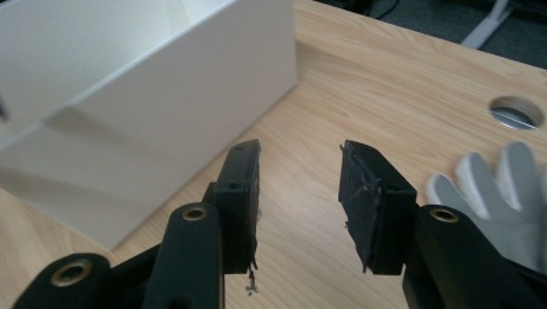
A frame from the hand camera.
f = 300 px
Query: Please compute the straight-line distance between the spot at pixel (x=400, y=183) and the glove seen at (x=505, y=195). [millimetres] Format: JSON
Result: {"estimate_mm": 227}
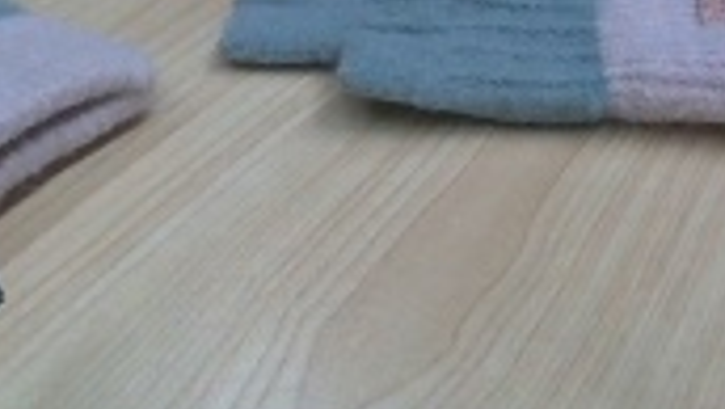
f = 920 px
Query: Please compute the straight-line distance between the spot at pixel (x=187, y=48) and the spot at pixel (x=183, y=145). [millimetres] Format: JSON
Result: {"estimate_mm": 47}
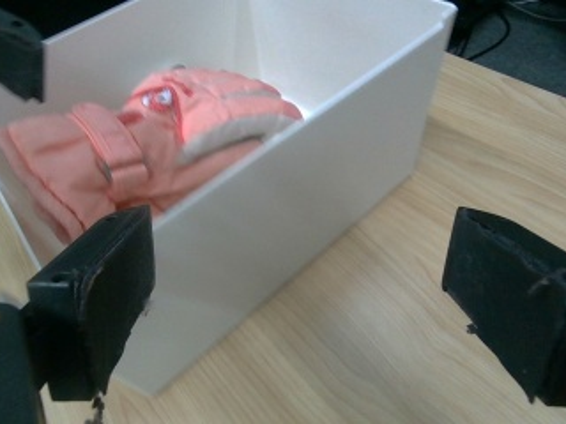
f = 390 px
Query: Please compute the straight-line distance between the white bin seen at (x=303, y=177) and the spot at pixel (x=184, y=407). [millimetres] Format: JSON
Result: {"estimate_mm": 169}
